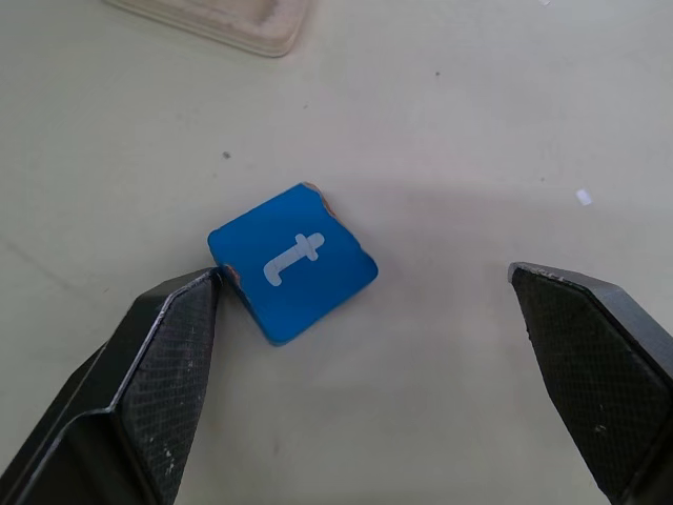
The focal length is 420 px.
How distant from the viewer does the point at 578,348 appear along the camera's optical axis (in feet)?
0.248

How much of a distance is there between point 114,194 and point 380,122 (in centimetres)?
8.0

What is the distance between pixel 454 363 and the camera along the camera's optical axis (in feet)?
0.340

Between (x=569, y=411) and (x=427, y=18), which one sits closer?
(x=569, y=411)

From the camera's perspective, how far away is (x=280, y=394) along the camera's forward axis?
3.79 inches

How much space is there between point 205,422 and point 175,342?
29 millimetres

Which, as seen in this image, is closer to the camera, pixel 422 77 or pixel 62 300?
pixel 62 300

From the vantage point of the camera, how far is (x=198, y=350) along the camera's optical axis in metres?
0.081

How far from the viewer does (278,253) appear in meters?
0.100

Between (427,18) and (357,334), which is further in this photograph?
(427,18)

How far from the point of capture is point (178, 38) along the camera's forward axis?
12.7 cm

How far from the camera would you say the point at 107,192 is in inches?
4.21

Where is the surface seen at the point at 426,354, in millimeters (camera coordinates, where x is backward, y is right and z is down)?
(-104, 24, 26)

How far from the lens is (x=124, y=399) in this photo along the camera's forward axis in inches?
2.25

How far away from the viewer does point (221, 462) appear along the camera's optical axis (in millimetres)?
88

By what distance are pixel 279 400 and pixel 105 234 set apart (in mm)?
60

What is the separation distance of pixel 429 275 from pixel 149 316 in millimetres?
72

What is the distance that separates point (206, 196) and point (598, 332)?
0.308ft

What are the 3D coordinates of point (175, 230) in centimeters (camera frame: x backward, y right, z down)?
(-10.7, -4.0, -0.6)

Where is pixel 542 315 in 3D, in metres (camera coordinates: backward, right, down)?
(-0.089, 0.045, 0.014)

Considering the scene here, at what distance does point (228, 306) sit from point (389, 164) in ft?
0.204
